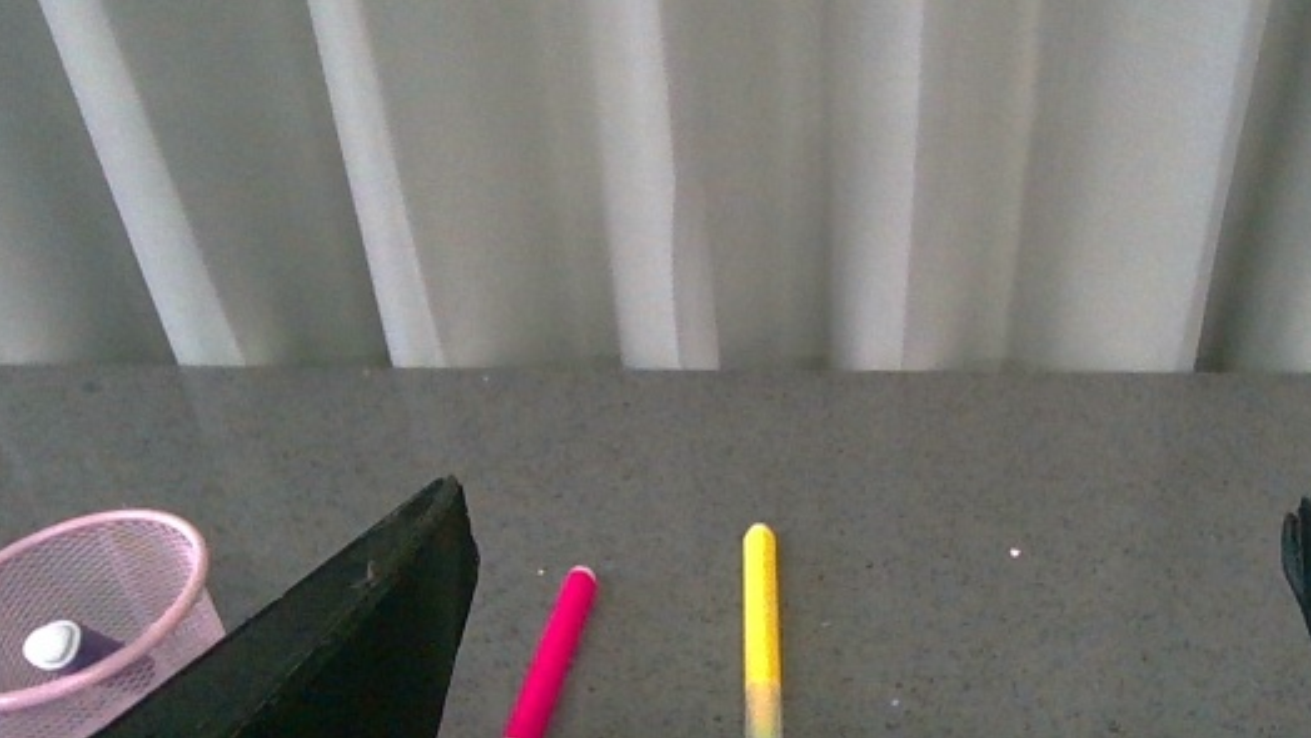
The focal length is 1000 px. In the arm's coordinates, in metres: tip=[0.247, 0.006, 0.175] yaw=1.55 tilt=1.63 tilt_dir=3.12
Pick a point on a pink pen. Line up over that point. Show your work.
Pink pen: pixel (541, 694)
Spot straight below the gripper: below the picture
Gap right in the picture ≈ -0.117 m
Gap up in the picture ≈ 0.213 m
Picture right, in the arm's axes = (cos(yaw), sin(yaw)) = (cos(1.55), sin(1.55)) = (0.021, 1.000)
Picture up, in the arm's axes = (-sin(yaw), cos(yaw)) = (-1.000, 0.021)
Move = gap right × picture right + gap up × picture up = -0.117 × (0.021, 1.000) + 0.213 × (-1.000, 0.021) = (-0.215, -0.113) m
Target = tip + move = (0.247, 0.006) + (-0.215, -0.113) = (0.032, -0.107) m
Length of the move = √((-0.215)² + (-0.113)²) = 0.243 m
Lined up before the move (within 0.02 m)? 0.243 ≥ 0.02, so no
